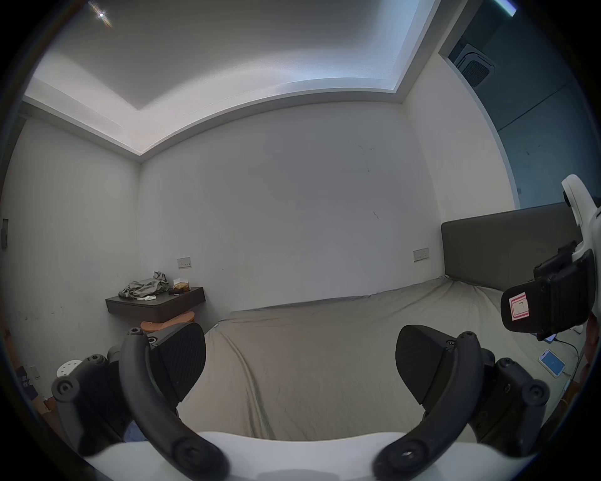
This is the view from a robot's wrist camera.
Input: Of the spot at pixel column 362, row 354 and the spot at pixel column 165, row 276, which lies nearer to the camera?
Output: the spot at pixel column 362, row 354
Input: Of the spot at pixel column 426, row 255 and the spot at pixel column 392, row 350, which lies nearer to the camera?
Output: the spot at pixel column 392, row 350
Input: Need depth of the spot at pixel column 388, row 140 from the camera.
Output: 4.5 feet
